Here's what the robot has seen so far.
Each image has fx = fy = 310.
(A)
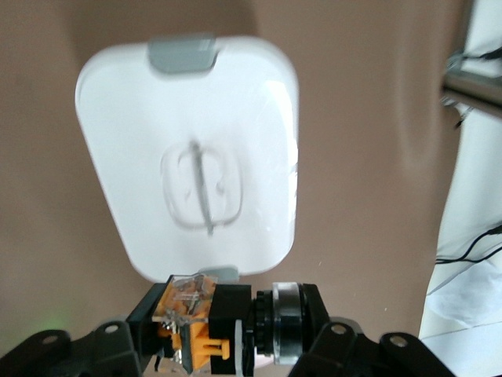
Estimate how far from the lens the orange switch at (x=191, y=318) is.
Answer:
About 11.9 cm
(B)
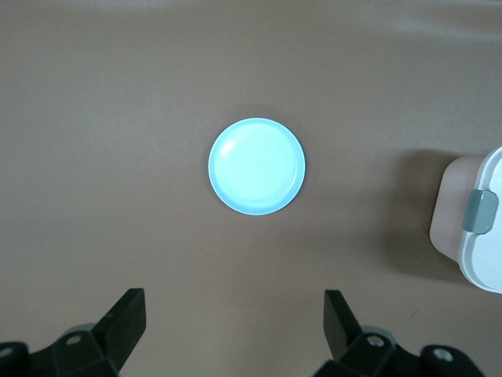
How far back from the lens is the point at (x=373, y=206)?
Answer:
About 60.9 cm
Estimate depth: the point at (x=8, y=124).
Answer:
About 59.6 cm
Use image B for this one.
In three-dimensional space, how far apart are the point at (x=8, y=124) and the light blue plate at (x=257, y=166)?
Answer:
About 49.9 cm
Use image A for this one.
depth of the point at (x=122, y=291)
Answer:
About 65.8 cm
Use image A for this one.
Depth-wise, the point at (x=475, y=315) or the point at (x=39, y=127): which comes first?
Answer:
The point at (x=39, y=127)
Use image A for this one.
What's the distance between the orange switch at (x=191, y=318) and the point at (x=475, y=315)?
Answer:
About 109.8 cm
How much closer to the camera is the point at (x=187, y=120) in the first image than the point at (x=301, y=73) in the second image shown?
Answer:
25.3 cm
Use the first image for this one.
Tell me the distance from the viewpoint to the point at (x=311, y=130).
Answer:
About 52.3 cm
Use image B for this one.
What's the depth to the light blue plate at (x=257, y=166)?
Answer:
About 59.7 cm
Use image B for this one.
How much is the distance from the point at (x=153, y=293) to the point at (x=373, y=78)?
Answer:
About 61.7 cm
